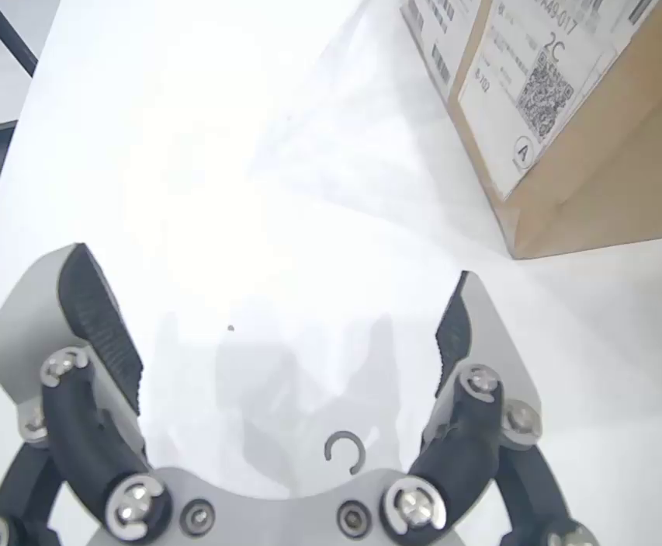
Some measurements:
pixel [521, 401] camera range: 3.6 in
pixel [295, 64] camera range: 10.9 in
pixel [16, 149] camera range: 9.7 in
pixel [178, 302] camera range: 8.0 in
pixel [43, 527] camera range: 2.7 in
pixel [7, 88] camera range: 47.8 in
